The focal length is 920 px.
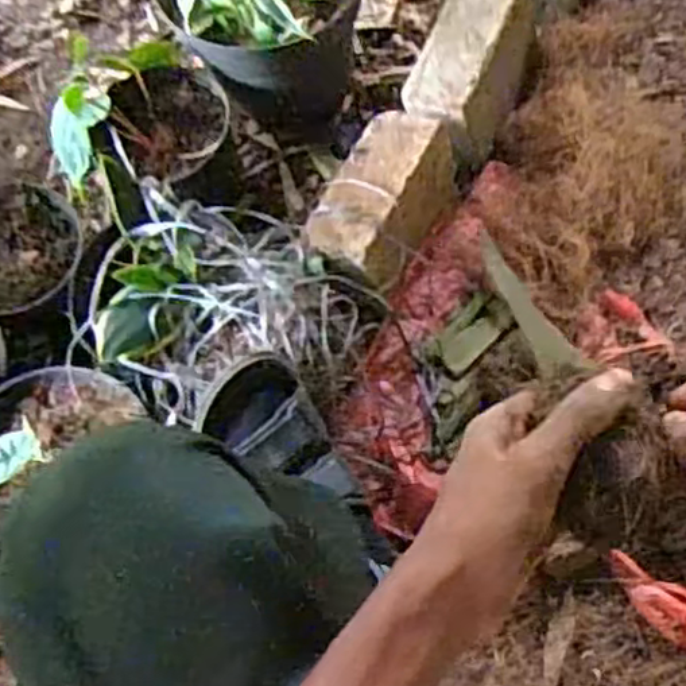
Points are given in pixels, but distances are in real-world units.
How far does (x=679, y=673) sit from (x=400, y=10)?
0.840m

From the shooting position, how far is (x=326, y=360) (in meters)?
0.858

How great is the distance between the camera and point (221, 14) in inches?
39.32

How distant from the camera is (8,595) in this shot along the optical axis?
370mm

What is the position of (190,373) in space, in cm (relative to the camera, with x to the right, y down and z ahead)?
(-13.3, 3.0, 87.0)

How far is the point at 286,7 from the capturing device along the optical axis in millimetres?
942

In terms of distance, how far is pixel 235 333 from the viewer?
34.47 inches

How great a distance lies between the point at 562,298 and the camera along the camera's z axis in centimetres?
96.8

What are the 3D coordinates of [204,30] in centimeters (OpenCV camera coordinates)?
(-13.4, -31.6, 99.9)

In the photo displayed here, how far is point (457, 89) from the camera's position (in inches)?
37.47

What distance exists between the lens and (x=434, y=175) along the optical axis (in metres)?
0.948

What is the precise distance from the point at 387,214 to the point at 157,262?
22.0cm

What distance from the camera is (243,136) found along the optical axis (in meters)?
1.121

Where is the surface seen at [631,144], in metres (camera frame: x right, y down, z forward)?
(0.310, -0.210, 0.968)

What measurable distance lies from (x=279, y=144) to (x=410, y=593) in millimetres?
837
